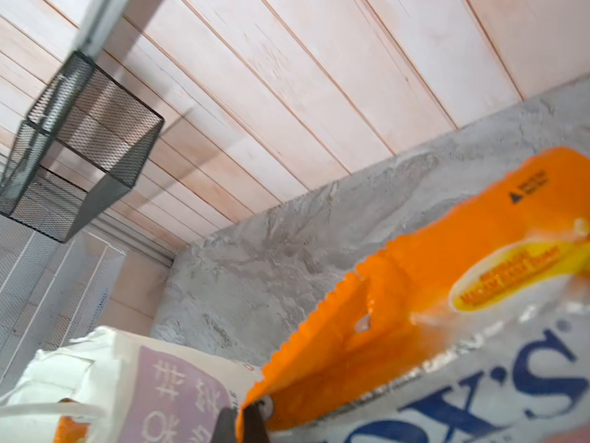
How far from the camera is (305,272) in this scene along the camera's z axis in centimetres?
53.7

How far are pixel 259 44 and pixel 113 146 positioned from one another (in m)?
0.341

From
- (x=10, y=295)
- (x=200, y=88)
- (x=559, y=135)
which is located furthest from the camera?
(x=10, y=295)

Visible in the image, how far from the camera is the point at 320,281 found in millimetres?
506

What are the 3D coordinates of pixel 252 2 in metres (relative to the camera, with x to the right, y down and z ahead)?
(-0.049, -0.223, 0.396)

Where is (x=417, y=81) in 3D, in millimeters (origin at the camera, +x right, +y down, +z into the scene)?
(133, -146, 434)

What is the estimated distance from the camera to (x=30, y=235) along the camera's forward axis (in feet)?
2.194

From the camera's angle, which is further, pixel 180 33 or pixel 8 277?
pixel 8 277

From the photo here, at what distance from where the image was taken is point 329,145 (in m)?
0.539

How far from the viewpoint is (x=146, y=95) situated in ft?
1.736

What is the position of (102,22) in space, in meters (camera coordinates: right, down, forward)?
(-0.211, -0.203, 0.369)

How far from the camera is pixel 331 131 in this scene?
1.702ft

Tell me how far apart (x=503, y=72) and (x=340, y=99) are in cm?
16.8

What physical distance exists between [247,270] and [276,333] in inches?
6.33

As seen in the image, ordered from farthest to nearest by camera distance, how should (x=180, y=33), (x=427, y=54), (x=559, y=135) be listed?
(x=180, y=33) > (x=427, y=54) > (x=559, y=135)

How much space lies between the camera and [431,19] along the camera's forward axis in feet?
1.237

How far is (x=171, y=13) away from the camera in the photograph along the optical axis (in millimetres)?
420

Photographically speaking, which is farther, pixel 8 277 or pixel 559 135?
pixel 8 277

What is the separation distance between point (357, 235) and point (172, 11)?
349 mm

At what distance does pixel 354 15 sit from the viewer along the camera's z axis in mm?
388

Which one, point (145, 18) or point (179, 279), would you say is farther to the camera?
point (179, 279)

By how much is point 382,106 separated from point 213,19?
225mm

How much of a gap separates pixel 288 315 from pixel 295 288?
39 millimetres
